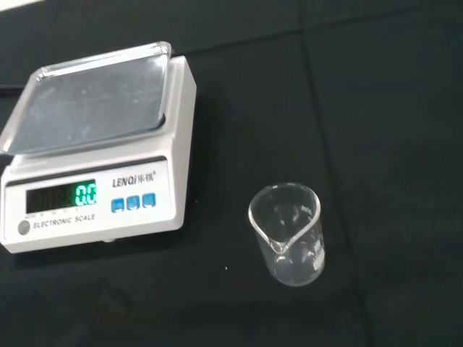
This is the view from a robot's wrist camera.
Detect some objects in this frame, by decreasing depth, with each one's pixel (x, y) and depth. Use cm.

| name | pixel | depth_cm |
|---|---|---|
| white electronic scale | [99, 145] | 46.1 |
| clear glass beaker | [284, 217] | 36.4 |

